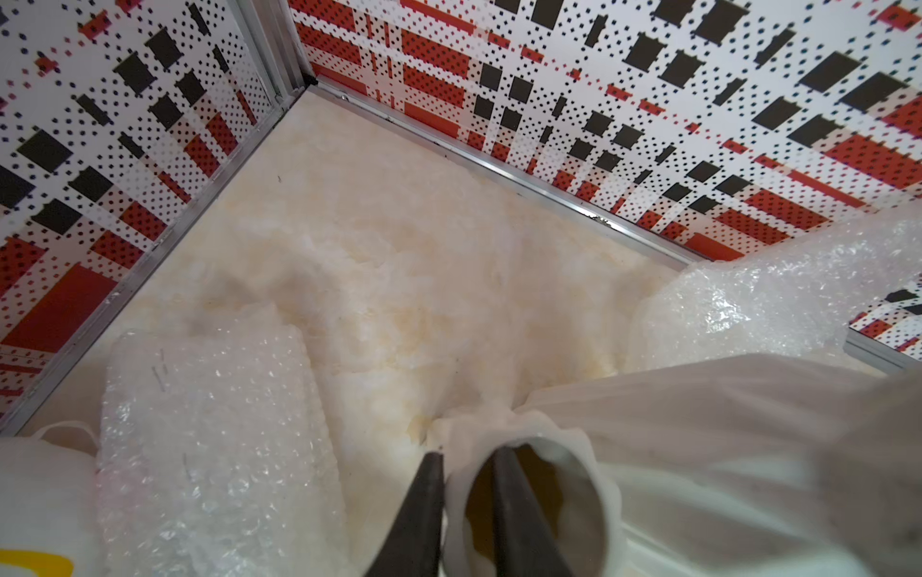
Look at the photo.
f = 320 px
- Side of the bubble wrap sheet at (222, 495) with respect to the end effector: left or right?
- Left
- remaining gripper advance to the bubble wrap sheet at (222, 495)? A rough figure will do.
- 0.03 meters
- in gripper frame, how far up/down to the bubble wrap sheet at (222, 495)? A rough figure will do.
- 0.07 meters down
